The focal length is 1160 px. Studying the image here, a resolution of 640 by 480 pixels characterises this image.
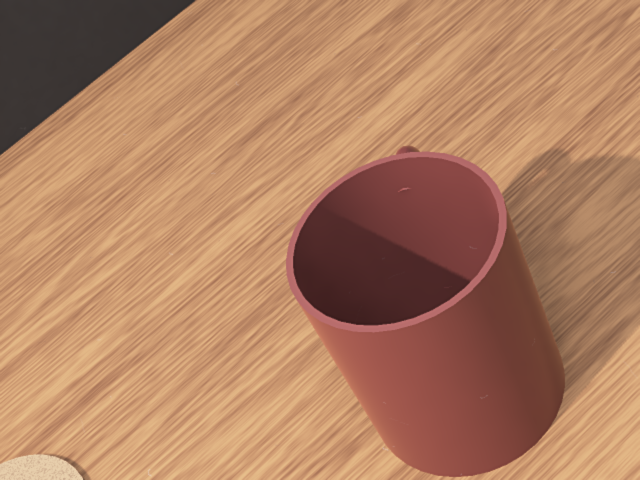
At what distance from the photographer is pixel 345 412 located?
1.797ft

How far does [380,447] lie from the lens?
1.734ft

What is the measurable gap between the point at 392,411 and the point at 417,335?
5.9cm

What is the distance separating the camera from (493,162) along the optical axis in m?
0.617

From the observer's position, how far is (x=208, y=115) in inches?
28.78

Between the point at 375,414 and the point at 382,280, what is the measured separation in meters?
0.068

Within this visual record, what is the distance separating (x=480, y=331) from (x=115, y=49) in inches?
17.56

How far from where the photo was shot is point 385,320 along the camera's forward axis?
1.780ft

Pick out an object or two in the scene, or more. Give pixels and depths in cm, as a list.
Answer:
- mug (453, 356): 44.0 cm

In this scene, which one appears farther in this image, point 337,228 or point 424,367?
point 337,228

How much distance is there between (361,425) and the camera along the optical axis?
0.540m

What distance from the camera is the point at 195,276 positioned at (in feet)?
2.108

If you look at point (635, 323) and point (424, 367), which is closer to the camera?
point (424, 367)

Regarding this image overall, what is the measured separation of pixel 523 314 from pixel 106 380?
10.00 inches

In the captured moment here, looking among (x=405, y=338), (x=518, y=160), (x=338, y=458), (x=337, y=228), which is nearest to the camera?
(x=405, y=338)

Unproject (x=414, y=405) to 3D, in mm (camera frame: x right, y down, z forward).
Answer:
(38, 66, 463)

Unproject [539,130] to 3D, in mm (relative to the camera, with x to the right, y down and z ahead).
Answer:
(118, -59, 620)

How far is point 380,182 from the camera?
19.32 inches
